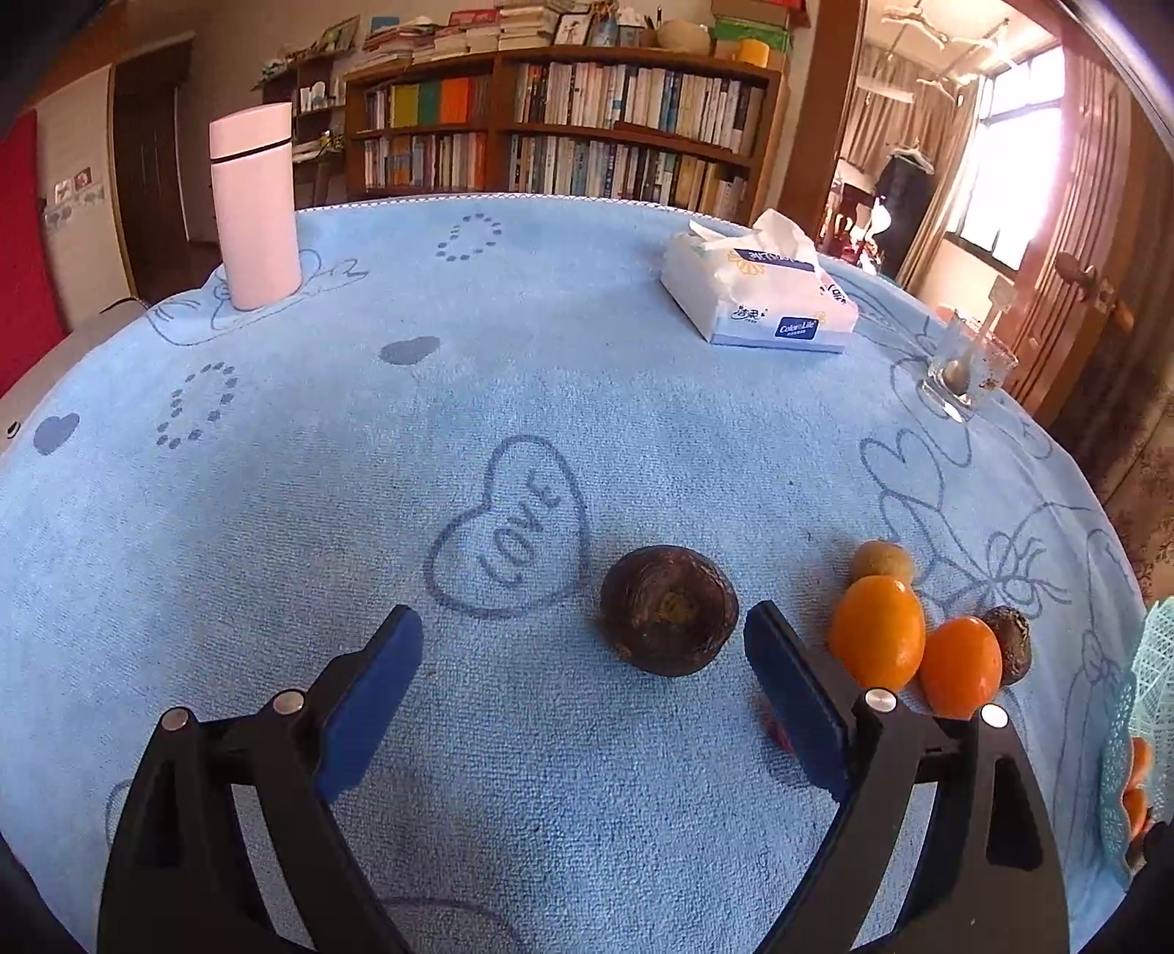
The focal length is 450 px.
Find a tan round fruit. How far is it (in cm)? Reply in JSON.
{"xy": [878, 558], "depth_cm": 14.7}
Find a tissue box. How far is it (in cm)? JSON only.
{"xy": [743, 293], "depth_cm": 24.2}
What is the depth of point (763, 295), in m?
0.245
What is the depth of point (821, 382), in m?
0.252
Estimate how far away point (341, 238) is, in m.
0.317
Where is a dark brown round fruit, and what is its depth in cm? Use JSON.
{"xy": [666, 604], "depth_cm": 12.2}
